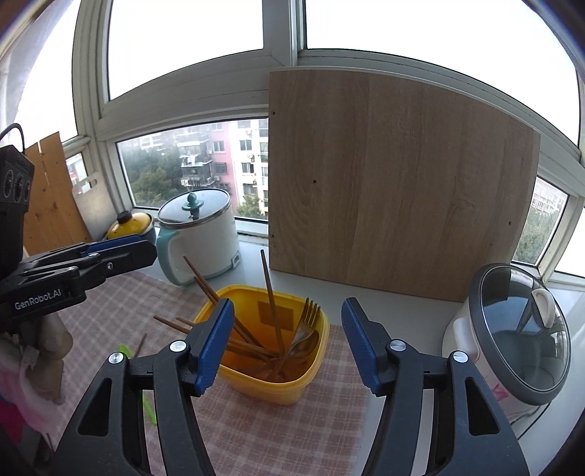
- Please tell me the depth of the container we see wooden chopsticks near (272, 297) as seen from the camera. Use cm.
- 26.9 cm
- Please tell me the depth of the wooden board near (395, 190) as seen from the camera. Use cm.
- 34.8 cm
- Please tell me the depth of the spot at pixel (114, 331) as seen from the camera. Use cm.
- 34.4 cm
- Please tell me the depth of the spot at pixel (276, 324) as seen from the camera. Use cm.
- 29.1 cm
- Please tell me the depth of the pink checked cloth near (256, 432) as seen from the camera. Use cm.
- 22.9 cm
